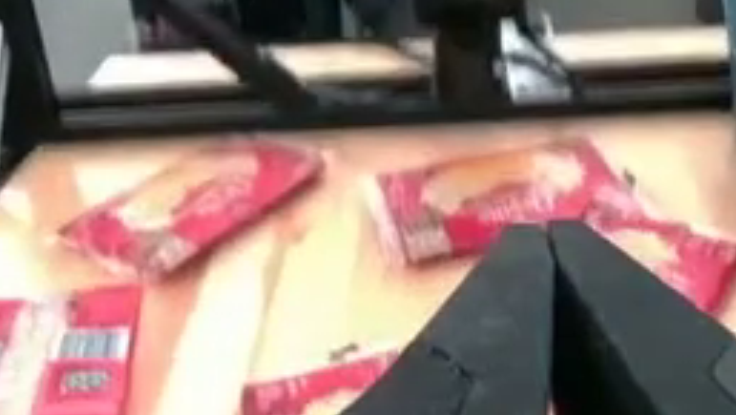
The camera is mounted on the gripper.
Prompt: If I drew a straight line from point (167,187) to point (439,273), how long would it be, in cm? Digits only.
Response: 21.2

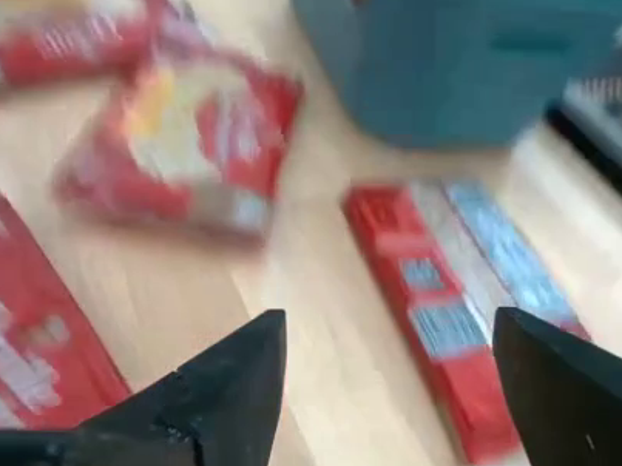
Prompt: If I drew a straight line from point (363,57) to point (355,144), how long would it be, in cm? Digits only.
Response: 5.6

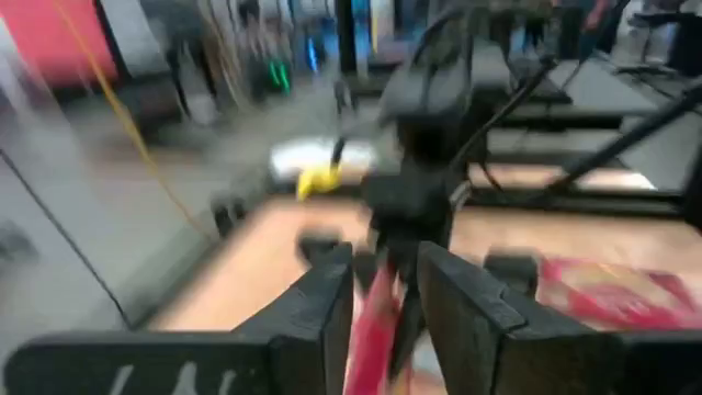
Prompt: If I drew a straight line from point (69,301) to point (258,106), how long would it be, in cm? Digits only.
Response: 338.8

